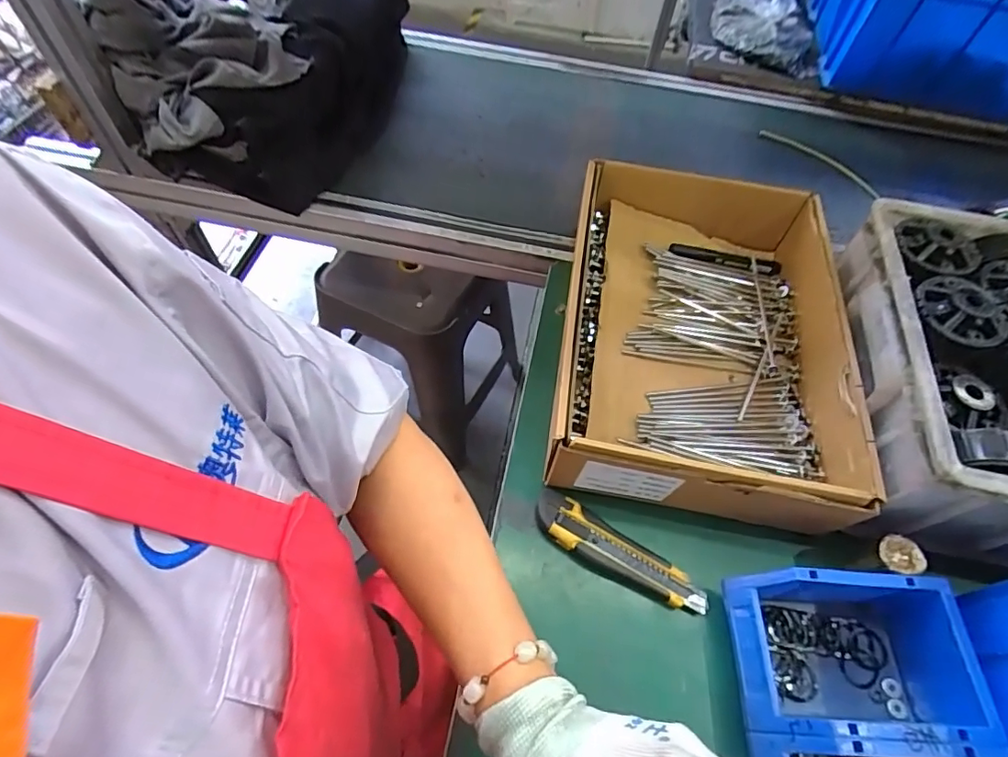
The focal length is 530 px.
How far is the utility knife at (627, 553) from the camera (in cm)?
46.1
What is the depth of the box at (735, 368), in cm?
55.2
